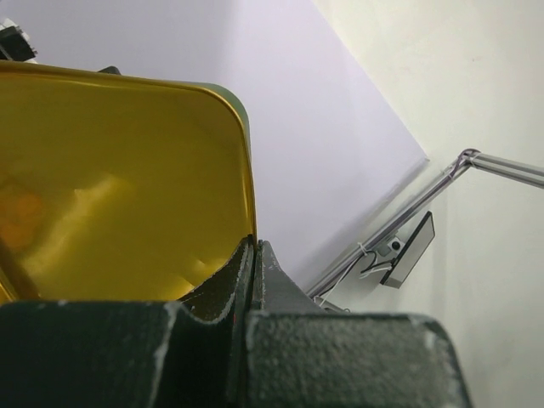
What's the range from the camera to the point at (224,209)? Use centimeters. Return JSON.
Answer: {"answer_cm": 14.9}
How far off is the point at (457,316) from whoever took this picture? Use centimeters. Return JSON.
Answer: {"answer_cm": 123.0}
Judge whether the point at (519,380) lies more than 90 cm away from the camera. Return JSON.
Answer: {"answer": true}
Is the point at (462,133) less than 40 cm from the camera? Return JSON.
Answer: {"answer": false}
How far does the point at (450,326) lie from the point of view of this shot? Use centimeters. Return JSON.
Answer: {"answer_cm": 123.8}
